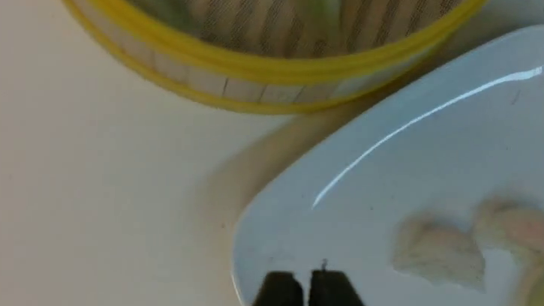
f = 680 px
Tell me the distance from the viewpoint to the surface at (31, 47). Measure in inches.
14
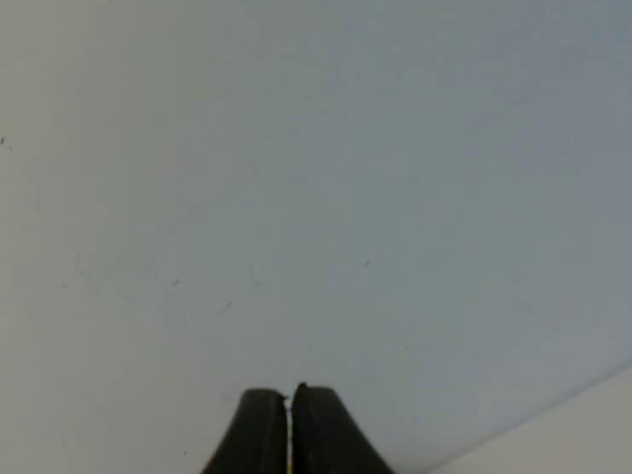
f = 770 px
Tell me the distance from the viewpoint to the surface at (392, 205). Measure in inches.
22
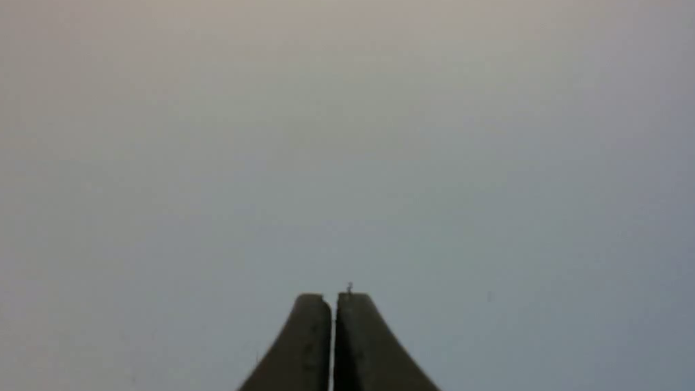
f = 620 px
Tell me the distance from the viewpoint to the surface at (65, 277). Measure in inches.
19
